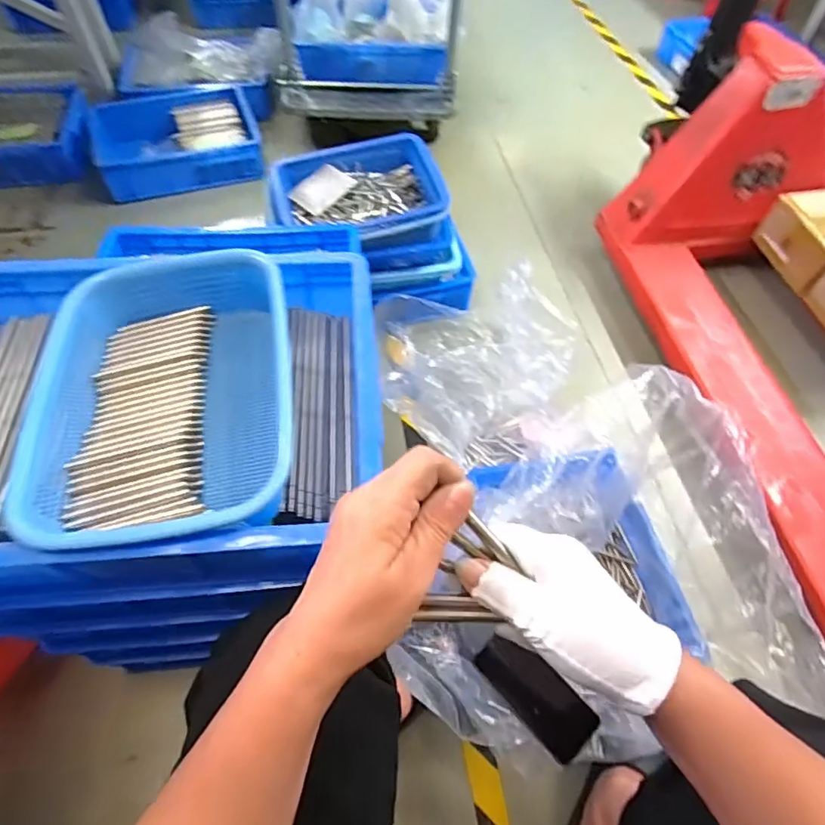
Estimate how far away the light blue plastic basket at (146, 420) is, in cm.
47.1
